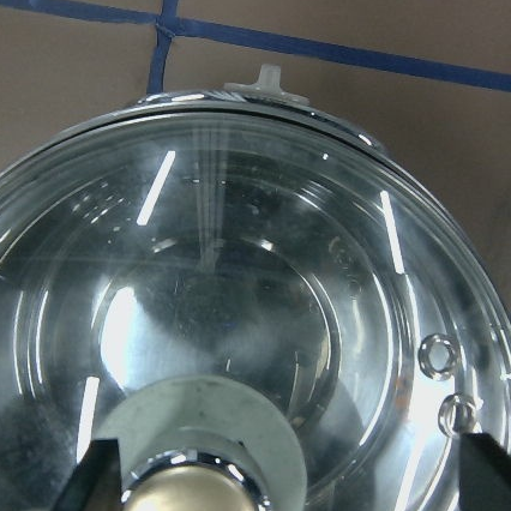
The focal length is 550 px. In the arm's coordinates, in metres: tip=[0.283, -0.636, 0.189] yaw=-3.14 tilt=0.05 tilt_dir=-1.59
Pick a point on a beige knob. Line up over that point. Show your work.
Beige knob: pixel (193, 491)
Going straight down, the gripper lands at: (284, 434)
Error right in the picture: about -0.025 m
Error up in the picture: about -0.005 m
Picture right, in the arm's axes = (cos(yaw), sin(yaw)) = (cos(-3.14), sin(-3.14)) = (-1.000, -0.002)
Picture up, in the arm's axes = (-sin(yaw), cos(yaw)) = (0.002, -1.000)
Move = error right * picture right + error up * picture up = -0.025 * (-1.000, -0.002) + (-0.005) * (0.002, -1.000) = (0.025, 0.005) m
Goal = tip + move = (0.283, -0.636) + (0.025, 0.005) = (0.308, -0.631) m
Distance to move = sqrt(0.025^2 + 0.005^2) = 0.025 m
Lined up before the move (within 0.02 m)? 0.025 >= 0.02, so no
